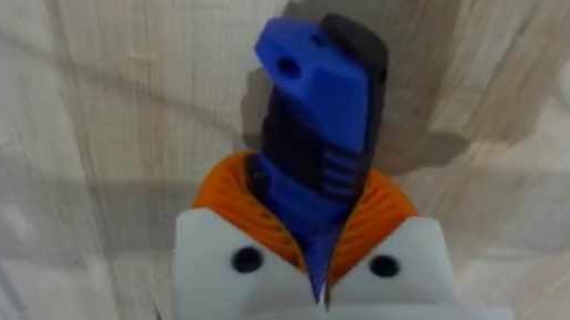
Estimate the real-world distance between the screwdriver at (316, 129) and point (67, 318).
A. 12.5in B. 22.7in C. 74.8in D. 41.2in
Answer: A.
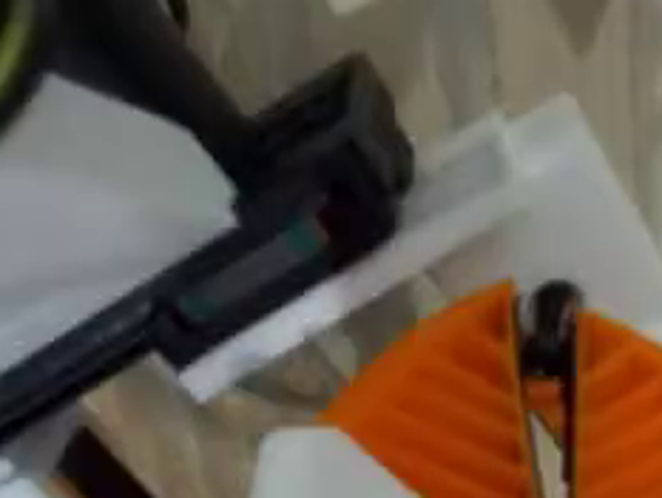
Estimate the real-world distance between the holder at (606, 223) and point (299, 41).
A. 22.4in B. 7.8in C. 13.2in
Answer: B.
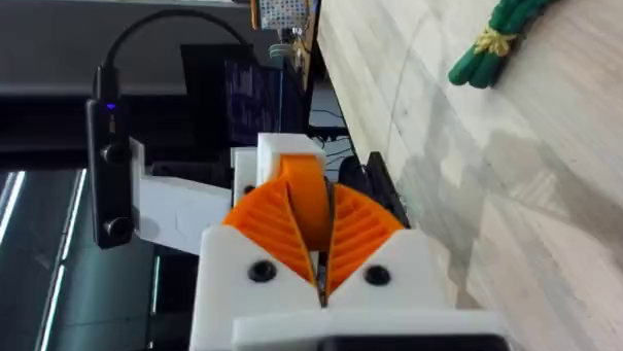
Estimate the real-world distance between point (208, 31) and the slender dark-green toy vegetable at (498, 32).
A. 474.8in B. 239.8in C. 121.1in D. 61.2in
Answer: C.
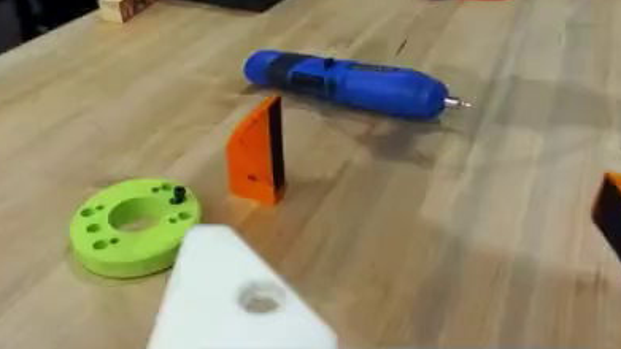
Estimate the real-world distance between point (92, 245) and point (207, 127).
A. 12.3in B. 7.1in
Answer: B.
